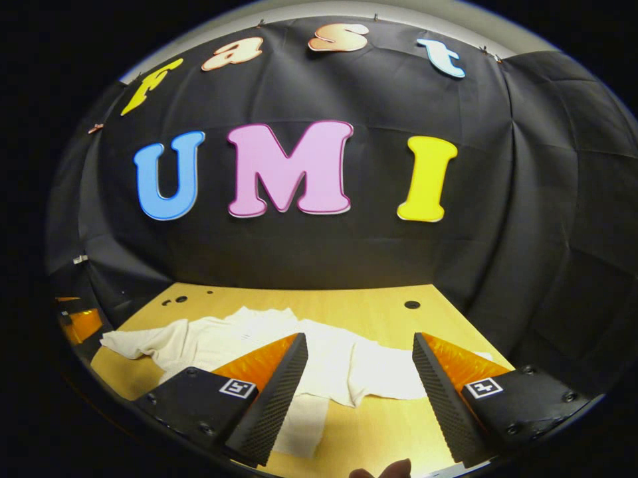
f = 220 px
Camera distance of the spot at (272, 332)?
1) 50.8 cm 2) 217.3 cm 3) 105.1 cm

1) 50.8 cm

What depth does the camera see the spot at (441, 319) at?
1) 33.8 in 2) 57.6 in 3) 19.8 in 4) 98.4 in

3) 19.8 in

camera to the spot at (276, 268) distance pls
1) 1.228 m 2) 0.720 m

2) 0.720 m

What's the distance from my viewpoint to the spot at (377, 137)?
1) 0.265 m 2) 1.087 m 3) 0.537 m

3) 0.537 m

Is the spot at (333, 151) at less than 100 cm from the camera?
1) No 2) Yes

2) Yes

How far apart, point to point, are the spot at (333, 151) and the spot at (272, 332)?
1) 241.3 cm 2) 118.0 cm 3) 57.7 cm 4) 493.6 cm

3) 57.7 cm

